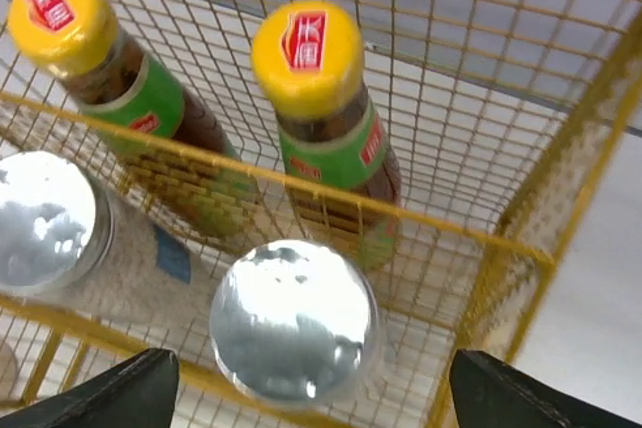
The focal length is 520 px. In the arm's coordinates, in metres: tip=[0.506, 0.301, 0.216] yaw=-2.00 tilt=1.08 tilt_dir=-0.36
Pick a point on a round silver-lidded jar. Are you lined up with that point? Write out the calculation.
Round silver-lidded jar: at (294, 322)
Where the gripper would land if it went straight down: (320, 365)
Offset right in the image: about -0.008 m
Offset up in the image: about 0.014 m
Image right, in the arm's axes = (cos(yaw), sin(yaw)) = (cos(-2.00), sin(-2.00)) = (-0.416, -0.909)
Image up, in the arm's axes = (-sin(yaw), cos(yaw)) = (0.909, -0.416)
Move = offset right * image right + offset up * image up = -0.008 * (-0.416, -0.909) + 0.014 * (0.909, -0.416) = (0.016, 0.001) m
Target = tip + move = (0.506, 0.301) + (0.016, 0.001) = (0.522, 0.302) m
Distance to move = sqrt(0.016^2 + 0.001^2) = 0.016 m
Lined up (within 0.02 m)? 0.016 < 0.02, so yes
